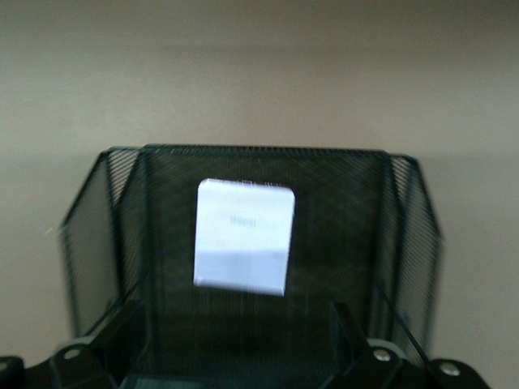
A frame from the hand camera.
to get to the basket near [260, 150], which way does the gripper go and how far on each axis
0.011 m to the right, 0.087 m up, 0.156 m forward
